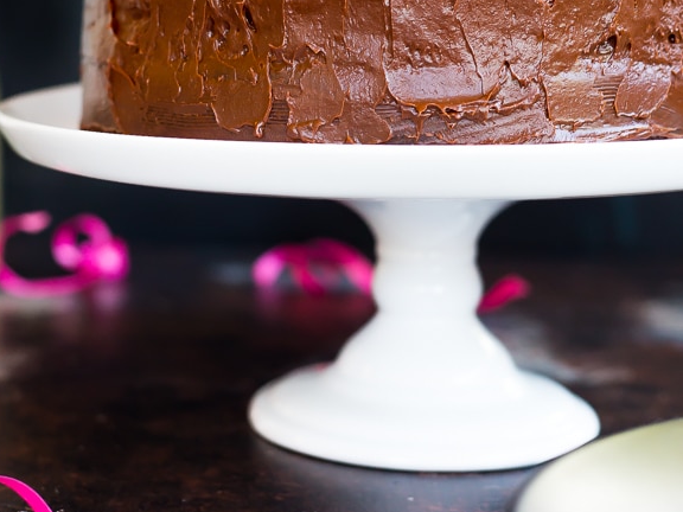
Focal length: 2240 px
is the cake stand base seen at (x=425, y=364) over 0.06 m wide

Yes.

